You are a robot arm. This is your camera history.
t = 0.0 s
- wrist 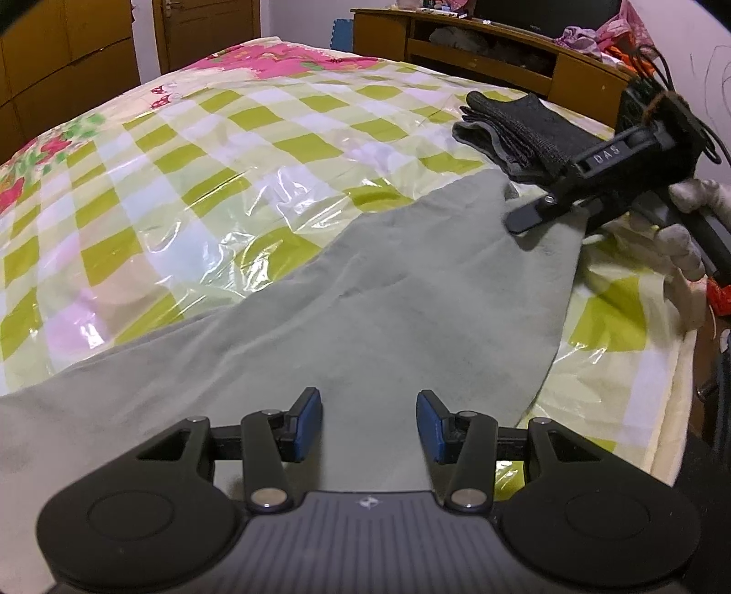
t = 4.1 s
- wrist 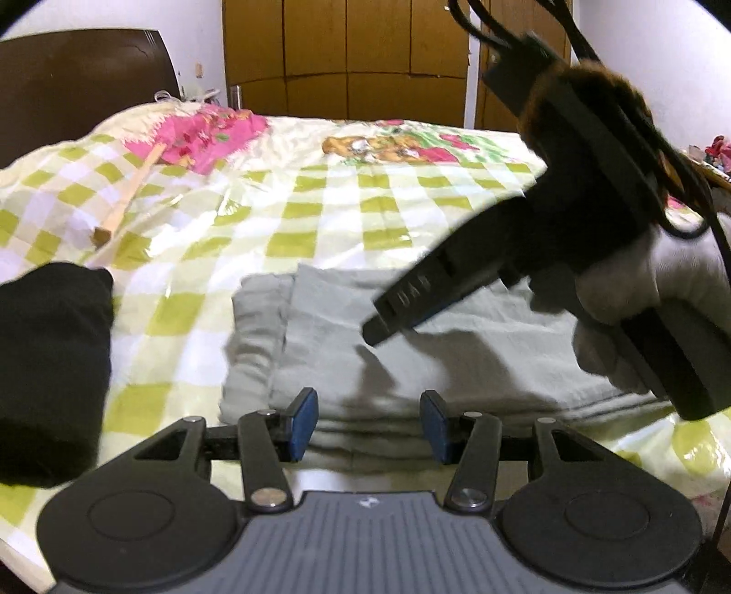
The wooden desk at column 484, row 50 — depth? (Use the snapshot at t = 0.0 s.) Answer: 901 millimeters
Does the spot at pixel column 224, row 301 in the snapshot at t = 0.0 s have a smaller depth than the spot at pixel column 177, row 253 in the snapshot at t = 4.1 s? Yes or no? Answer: Yes
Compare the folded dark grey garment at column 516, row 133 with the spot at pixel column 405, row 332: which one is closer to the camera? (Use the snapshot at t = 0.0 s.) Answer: The spot at pixel column 405, row 332
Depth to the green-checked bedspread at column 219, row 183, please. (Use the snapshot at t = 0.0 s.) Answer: 286 millimeters
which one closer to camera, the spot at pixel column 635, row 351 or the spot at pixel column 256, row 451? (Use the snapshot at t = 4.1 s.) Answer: The spot at pixel column 256, row 451
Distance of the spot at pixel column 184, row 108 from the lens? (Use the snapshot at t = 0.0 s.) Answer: 405 millimeters
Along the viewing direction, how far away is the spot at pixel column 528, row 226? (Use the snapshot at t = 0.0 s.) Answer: 229 millimeters
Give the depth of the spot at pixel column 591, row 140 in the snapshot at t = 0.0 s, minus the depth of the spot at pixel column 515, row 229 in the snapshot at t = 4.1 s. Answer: 265 millimeters
